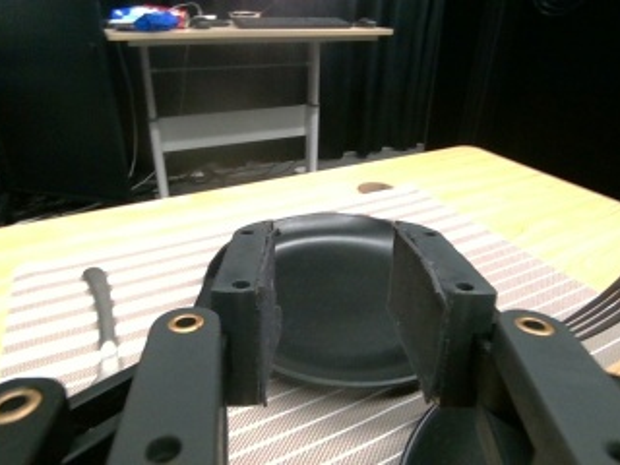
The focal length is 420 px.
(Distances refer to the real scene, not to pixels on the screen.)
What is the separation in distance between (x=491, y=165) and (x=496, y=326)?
24.08 inches

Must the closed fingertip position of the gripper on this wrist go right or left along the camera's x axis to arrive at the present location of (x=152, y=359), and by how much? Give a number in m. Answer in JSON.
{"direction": "left", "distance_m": 0.028}

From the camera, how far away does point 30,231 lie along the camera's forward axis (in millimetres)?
418

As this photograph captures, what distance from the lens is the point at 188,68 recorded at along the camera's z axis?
164.5 centimetres

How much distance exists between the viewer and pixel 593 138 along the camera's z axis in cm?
125.9

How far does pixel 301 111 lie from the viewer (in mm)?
2004

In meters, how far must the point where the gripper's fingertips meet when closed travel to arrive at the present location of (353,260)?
0.264

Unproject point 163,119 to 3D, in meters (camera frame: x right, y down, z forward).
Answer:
(-0.608, -0.470, 1.722)

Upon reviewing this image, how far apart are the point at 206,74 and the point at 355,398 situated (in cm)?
183.3

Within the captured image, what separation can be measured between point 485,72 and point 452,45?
0.464ft

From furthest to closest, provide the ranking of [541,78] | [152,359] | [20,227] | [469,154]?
[541,78] > [469,154] > [20,227] > [152,359]

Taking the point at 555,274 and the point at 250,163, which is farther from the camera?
the point at 250,163

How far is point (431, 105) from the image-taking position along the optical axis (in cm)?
145.4

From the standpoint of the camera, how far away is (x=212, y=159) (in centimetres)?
217.1

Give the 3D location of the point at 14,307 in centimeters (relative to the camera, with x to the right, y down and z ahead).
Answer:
(-23.2, 5.9, 31.9)

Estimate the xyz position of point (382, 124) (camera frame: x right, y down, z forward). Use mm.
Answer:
(426, -634, 2502)

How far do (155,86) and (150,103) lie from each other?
205mm

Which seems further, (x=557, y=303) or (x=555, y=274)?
(x=555, y=274)

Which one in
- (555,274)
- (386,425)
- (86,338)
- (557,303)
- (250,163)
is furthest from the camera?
(250,163)

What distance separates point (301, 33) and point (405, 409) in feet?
4.599

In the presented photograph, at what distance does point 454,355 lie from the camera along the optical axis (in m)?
0.076

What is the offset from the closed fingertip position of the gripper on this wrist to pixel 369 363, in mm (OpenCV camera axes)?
(33, 76, 158)

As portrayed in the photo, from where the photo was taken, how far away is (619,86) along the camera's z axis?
46.37 inches

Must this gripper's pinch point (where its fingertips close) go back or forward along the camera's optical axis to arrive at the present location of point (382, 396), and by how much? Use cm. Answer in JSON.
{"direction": "forward", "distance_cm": 14.9}

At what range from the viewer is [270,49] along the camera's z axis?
6.201ft

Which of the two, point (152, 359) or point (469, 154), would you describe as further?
point (469, 154)

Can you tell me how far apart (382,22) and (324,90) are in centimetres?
46.0
